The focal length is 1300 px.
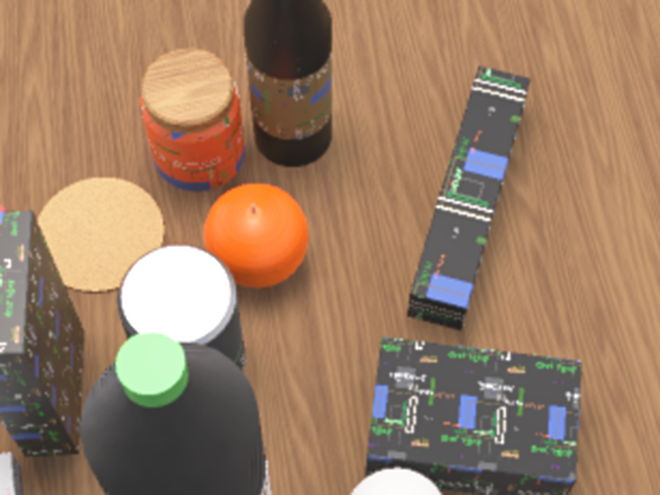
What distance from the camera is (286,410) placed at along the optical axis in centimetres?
89.5

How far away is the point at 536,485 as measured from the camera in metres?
0.833

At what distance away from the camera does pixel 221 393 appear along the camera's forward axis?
621 mm

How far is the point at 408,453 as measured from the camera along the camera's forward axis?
825mm

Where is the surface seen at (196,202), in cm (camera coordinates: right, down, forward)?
(-9.9, -3.3, 96.9)

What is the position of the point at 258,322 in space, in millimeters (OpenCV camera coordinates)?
(-51, 53, 925)

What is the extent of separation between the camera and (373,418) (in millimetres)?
835

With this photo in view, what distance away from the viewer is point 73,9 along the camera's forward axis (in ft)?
3.443

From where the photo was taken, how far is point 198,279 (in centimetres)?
81.8

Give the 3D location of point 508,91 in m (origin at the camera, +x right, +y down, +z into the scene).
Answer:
(0.133, -0.117, 0.968)

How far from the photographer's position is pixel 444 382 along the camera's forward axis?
847mm

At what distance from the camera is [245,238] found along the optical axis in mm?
884
